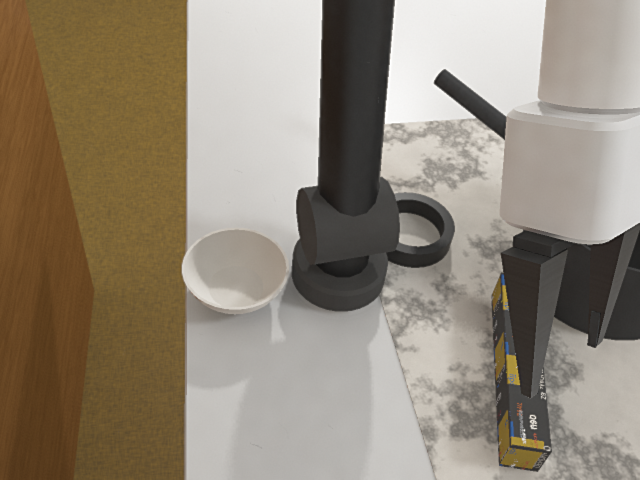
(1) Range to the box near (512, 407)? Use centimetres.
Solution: 67.8 cm
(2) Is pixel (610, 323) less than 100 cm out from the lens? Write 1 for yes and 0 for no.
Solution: 1
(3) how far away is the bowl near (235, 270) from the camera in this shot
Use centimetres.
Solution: 81.3 cm
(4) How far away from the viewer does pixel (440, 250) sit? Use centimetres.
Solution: 83.2 cm
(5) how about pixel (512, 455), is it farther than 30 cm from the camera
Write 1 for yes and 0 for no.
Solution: 1
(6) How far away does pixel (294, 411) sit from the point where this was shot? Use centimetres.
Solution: 70.7 cm
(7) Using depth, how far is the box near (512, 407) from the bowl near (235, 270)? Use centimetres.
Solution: 32.8 cm
